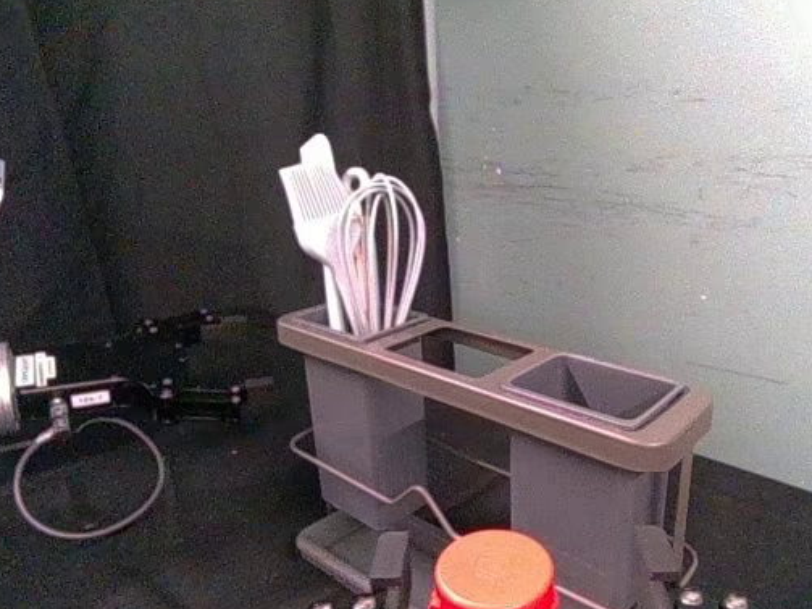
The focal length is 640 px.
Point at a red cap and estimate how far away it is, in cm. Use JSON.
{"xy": [494, 595], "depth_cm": 14.3}
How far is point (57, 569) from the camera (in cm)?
40.1
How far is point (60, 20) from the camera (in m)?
0.67
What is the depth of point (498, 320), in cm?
102.2
